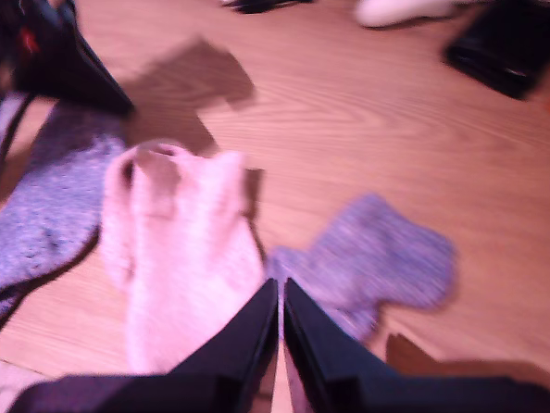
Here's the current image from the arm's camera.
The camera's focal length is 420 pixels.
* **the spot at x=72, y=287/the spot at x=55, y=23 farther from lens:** the spot at x=72, y=287
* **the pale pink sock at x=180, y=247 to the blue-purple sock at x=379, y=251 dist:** 0.146 meters
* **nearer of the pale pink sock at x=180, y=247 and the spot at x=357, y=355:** the spot at x=357, y=355
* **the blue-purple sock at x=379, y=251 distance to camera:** 0.301 meters
